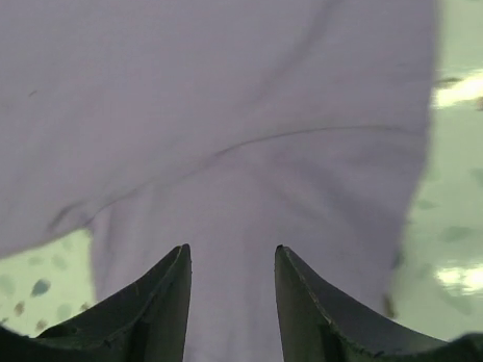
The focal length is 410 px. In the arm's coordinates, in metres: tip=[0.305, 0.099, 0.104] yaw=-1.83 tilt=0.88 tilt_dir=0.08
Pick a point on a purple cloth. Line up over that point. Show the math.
Purple cloth: at (221, 102)
Where the gripper would land: (294, 228)
Gap right in the image ~ -0.044 m
Gap up in the image ~ 0.074 m
Image right, in the arm's axes = (cos(yaw), sin(yaw)) = (cos(-1.83), sin(-1.83)) = (-0.256, -0.967)
Image up, in the arm's axes = (-sin(yaw), cos(yaw)) = (0.967, -0.256)
Move = gap right * image right + gap up * image up = -0.044 * (-0.256, -0.967) + 0.074 * (0.967, -0.256) = (0.083, 0.024) m
Target = tip + move = (0.305, 0.099) + (0.083, 0.024) = (0.388, 0.123) m
Distance to move = sqrt(0.083**2 + 0.024**2) = 0.086 m
Lined up to begin with (within 0.02 m)? 0.086 >= 0.02, so no
